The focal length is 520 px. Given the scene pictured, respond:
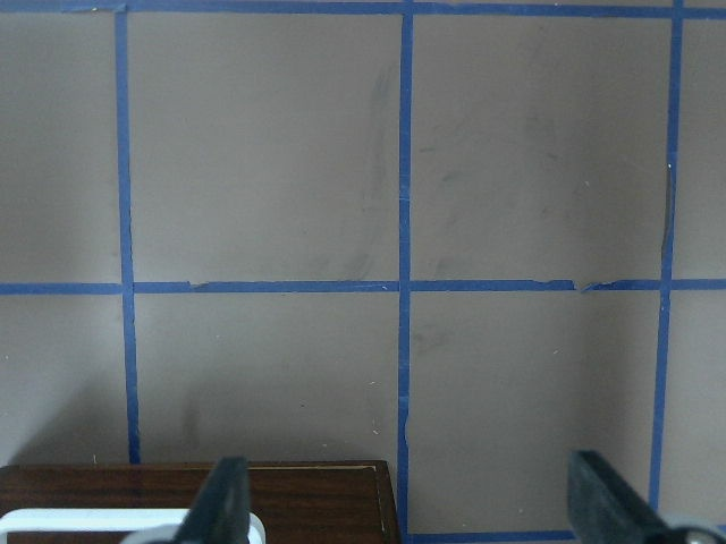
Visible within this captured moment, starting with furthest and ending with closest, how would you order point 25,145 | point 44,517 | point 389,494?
point 25,145
point 389,494
point 44,517

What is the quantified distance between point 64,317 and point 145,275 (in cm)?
8.2

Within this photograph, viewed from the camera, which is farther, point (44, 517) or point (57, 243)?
point (57, 243)

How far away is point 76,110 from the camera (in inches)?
17.61

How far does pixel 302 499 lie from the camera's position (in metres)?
0.412

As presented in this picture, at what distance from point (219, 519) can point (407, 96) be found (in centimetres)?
40.2

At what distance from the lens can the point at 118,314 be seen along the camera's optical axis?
46.5cm

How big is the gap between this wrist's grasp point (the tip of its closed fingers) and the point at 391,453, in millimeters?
342

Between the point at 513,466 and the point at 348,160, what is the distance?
31.9 cm

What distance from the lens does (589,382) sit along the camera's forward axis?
0.483 m

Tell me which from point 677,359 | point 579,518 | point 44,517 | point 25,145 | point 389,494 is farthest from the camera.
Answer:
point 677,359

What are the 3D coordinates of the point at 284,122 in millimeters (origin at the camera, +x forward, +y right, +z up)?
(454, -74, 126)

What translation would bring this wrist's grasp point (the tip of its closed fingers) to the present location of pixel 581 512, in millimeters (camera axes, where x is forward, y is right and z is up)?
(-24, 44, -3)

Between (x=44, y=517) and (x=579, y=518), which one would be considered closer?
(x=579, y=518)

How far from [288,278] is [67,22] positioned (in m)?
0.286

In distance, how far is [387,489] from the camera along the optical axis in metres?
0.430

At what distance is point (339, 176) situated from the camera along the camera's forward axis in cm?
46.0

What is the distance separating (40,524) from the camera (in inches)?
13.17

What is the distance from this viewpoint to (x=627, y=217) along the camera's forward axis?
1.544 ft

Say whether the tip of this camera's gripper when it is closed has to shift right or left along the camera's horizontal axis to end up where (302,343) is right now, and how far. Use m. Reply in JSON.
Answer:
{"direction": "left", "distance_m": 0.071}

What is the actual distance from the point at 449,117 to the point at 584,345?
240 mm

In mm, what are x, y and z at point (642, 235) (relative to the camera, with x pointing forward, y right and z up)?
(472, 246, 30)

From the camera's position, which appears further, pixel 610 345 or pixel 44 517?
pixel 610 345

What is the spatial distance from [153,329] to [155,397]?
0.062 meters

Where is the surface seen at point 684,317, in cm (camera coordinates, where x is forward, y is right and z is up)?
(48.0, 28.9, -4.5)

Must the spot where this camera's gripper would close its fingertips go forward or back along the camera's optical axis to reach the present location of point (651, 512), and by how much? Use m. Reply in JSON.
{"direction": "back", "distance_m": 0.047}

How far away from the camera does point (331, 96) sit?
0.454 meters
